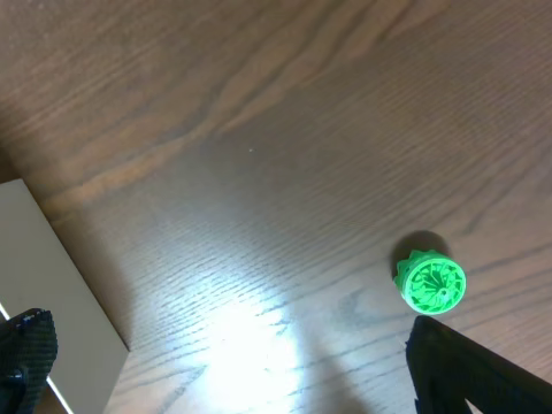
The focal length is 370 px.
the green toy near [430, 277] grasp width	5.4 cm
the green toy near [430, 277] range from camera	30.7 cm
